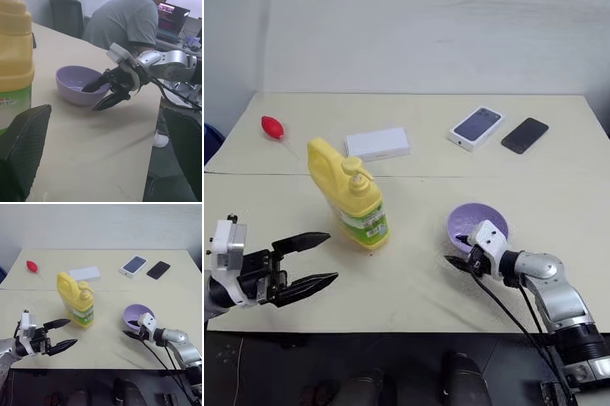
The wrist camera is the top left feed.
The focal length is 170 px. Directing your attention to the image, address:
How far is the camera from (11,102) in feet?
0.425

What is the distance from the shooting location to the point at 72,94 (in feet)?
1.177

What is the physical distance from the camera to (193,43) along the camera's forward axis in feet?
3.976

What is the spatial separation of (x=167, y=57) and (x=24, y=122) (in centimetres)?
35.6

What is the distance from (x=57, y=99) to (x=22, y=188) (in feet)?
1.125

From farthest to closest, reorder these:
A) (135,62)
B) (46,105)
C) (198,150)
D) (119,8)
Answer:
(119,8), (135,62), (46,105), (198,150)

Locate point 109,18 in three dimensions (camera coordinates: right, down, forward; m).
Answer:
(0.045, -0.456, 0.912)

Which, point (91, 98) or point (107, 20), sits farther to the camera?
point (107, 20)

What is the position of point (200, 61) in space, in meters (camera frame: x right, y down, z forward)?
(0.210, -0.082, 0.351)

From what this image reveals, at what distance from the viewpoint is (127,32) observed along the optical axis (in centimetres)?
90.7

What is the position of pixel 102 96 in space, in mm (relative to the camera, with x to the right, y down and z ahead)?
(2, -10, 383)

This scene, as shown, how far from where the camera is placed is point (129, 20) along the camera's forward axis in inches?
35.32

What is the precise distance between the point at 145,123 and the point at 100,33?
2.253 ft

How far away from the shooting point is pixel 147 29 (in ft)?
2.942

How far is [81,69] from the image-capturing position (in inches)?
17.21

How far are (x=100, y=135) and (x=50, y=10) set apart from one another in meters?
0.896

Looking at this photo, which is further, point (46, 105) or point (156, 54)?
point (156, 54)

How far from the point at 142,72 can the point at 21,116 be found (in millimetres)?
307

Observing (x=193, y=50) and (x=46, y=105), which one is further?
(x=193, y=50)

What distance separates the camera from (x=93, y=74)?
43.8 centimetres

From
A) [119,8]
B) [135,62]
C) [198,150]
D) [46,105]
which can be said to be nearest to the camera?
[198,150]

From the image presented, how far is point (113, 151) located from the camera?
1.039 feet

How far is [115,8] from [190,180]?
99.2 cm
